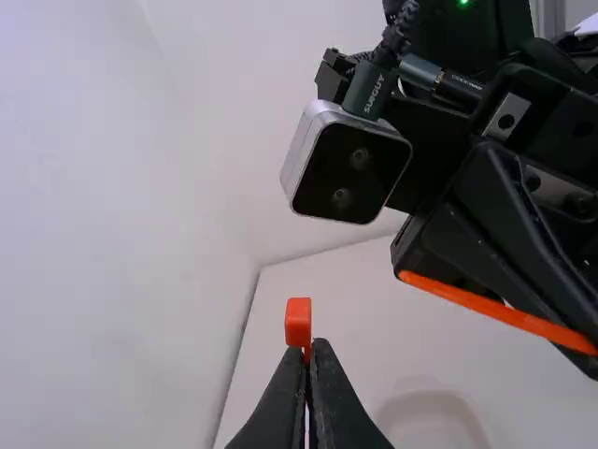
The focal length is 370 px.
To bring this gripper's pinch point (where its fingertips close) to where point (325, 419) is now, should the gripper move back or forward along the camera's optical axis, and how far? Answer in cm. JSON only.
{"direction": "back", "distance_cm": 3.6}

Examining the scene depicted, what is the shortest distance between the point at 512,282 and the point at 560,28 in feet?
2.956

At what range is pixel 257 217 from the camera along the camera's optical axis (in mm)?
986

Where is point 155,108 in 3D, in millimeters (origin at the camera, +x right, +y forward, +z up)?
(-309, 739, 242)

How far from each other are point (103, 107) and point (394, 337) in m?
0.627

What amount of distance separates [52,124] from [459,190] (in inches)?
20.69

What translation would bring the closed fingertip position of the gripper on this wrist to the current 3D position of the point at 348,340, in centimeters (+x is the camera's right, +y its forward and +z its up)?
(7.6, 58.6, -17.6)

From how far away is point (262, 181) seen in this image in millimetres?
939

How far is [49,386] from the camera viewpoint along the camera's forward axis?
368 millimetres

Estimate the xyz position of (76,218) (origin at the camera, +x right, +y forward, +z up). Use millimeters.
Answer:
(-297, 465, 12)

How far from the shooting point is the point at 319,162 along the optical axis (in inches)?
5.45

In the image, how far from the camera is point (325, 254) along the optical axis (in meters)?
0.996

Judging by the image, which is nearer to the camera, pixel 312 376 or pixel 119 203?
pixel 312 376

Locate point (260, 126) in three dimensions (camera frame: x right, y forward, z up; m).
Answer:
(-0.113, 0.878, 0.244)

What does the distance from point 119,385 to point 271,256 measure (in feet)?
2.011

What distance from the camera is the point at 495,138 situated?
14.8 centimetres

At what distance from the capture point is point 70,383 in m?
0.391

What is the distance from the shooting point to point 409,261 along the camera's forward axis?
0.541 feet

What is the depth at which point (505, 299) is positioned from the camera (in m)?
0.112

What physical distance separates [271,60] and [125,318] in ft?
2.010

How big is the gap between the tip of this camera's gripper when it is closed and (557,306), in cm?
6.8

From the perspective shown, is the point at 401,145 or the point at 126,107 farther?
the point at 126,107

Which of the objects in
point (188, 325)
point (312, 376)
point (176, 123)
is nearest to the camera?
point (312, 376)

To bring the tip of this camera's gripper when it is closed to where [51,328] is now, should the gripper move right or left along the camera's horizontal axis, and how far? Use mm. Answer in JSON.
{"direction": "left", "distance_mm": 275}

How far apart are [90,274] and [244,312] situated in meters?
0.451

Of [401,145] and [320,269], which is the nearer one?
[401,145]

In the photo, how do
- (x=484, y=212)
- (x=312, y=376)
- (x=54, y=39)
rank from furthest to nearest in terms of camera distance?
(x=54, y=39), (x=484, y=212), (x=312, y=376)
